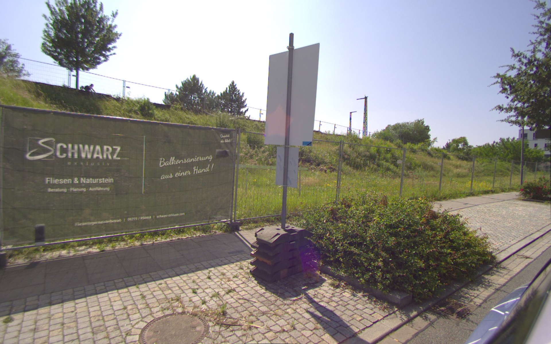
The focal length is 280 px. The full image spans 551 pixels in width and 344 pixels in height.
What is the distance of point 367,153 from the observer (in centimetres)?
2784

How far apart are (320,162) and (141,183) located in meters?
18.7

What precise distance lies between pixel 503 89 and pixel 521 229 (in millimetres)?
13061

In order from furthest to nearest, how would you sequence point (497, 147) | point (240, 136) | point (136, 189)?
point (497, 147) → point (240, 136) → point (136, 189)

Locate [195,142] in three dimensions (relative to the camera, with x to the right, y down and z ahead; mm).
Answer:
(-1371, -465, 5128)

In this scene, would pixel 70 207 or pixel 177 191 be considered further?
pixel 177 191

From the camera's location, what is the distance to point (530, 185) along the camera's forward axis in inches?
525

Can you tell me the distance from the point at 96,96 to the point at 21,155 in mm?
20006

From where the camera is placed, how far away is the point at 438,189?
12.5 metres

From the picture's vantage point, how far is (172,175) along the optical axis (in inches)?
192

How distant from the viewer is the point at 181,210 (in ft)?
16.7

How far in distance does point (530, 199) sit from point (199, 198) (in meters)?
15.3

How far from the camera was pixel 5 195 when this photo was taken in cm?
363

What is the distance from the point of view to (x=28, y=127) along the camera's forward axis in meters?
3.68

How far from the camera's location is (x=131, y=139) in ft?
14.7

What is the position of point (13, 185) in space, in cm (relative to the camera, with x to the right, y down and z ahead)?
(-329, 21, 363)

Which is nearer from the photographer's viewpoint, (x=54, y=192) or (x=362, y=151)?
(x=54, y=192)

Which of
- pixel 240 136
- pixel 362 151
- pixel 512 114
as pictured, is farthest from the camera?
pixel 362 151

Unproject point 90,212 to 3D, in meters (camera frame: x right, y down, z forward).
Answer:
(-2.68, 0.63, 4.21)

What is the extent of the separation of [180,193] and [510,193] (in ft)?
61.8

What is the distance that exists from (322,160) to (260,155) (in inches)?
267

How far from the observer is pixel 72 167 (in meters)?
3.97
